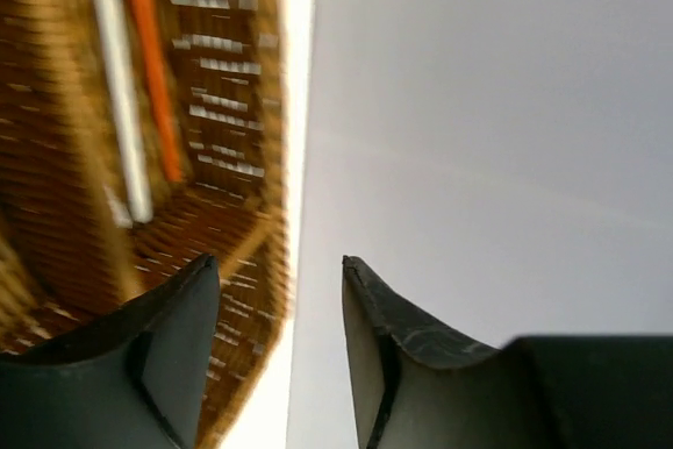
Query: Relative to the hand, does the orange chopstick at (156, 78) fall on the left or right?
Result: left
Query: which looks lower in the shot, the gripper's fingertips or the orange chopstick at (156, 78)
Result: In the shot, the gripper's fingertips appear lower than the orange chopstick at (156, 78).
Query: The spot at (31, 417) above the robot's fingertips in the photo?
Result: No.
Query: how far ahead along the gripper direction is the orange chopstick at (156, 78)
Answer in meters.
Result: About 0.092 meters, forward only.
